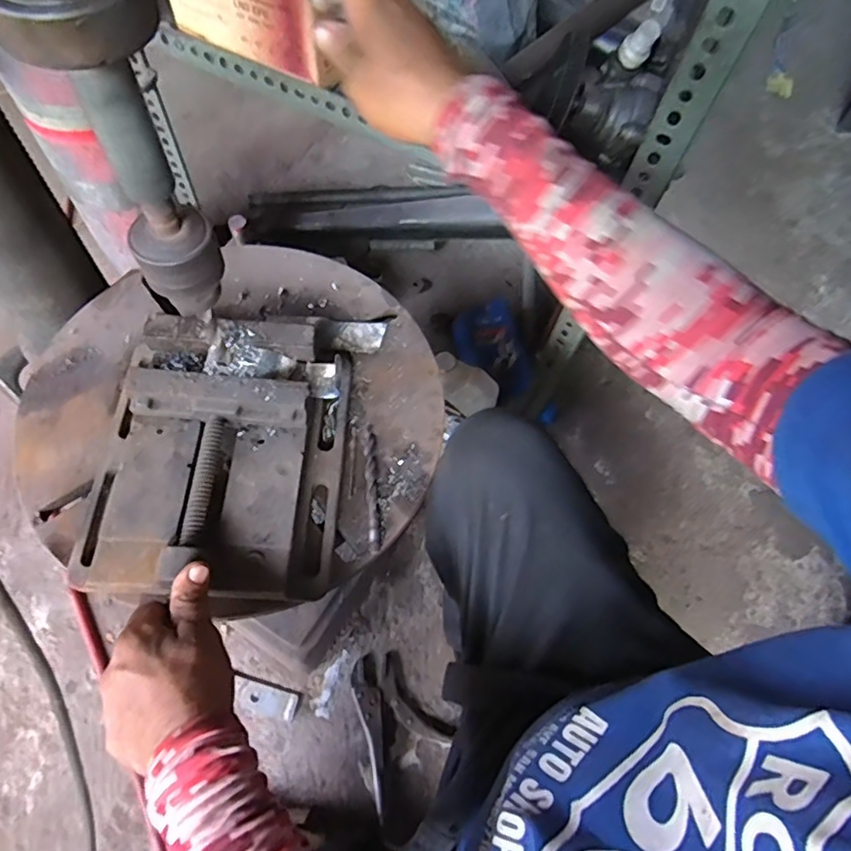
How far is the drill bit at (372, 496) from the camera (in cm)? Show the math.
Edge pixels: (368, 425), (375, 553)
Actual size ≈ 11.7 cm
Size in the image = √((375 - 368)² + (553 - 425)²) = 128 px
Focal length ≈ 580 px
Depth = focal length · actual size / size in the image = 580 · 11.7 / 128 = 53.0 cm
